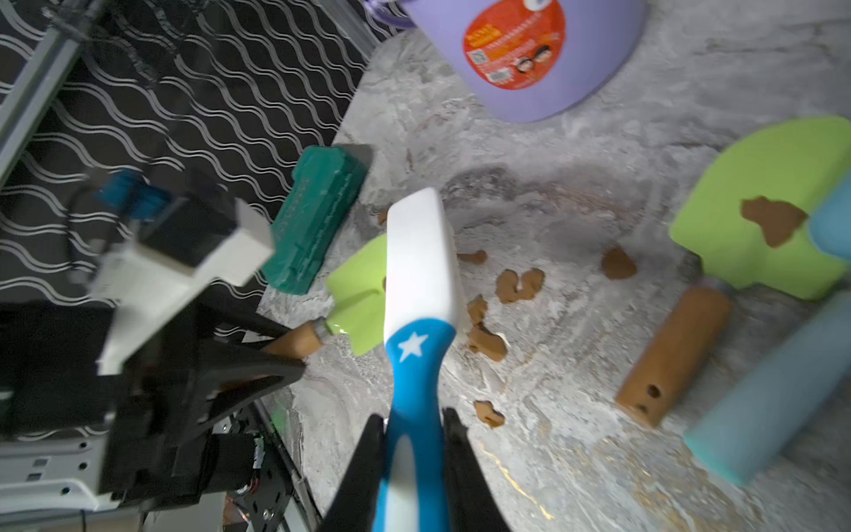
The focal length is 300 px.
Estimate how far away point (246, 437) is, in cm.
41.7
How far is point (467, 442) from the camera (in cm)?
8.3
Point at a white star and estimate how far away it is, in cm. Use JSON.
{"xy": [412, 346], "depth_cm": 10.9}
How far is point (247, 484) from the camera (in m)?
0.399
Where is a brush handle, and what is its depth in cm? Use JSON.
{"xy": [412, 494], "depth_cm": 6.9}
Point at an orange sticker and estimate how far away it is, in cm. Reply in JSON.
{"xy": [515, 36], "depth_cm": 22.7}
